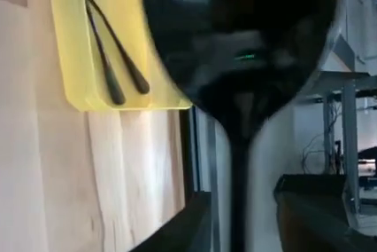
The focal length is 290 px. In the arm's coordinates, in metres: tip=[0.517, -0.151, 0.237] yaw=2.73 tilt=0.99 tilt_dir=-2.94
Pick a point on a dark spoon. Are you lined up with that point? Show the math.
Dark spoon: at (239, 53)
Spot straight below the gripper: (30, 200)
Gap right in the picture: about -0.012 m (measured parallel to the ground, though from here the point appears right of the landing spot)
Gap up in the picture: about 0.056 m
Picture right, in the arm's axes = (cos(yaw), sin(yaw)) = (cos(2.73), sin(2.73)) = (-0.916, 0.400)
Picture up, in the arm's axes = (-sin(yaw), cos(yaw)) = (-0.400, -0.916)
Move = gap right * picture right + gap up * picture up = -0.012 * (-0.916, 0.400) + 0.056 * (-0.400, -0.916) = (-0.011, -0.056) m
New position = tip + move = (0.517, -0.151) + (-0.011, -0.056) = (0.506, -0.207) m
Length of the move = sqrt((-0.011)^2 + (-0.056)^2) = 0.057 m
Lined up (within 0.02 m)? 0.057 >= 0.02, so no
